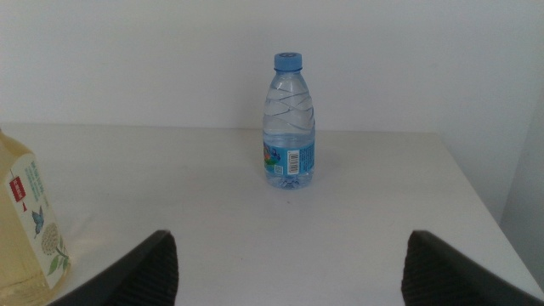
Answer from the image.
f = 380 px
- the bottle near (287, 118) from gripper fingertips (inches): 13.4
